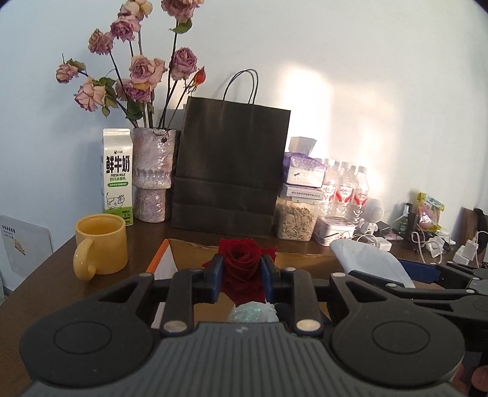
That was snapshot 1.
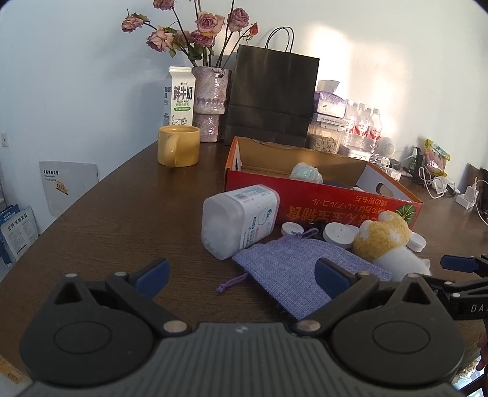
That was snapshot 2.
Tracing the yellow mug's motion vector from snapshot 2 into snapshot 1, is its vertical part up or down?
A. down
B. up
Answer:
A
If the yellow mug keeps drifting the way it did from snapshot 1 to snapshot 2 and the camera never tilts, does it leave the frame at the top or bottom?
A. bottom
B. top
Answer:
B
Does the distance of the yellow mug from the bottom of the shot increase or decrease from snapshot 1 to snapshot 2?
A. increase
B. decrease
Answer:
A
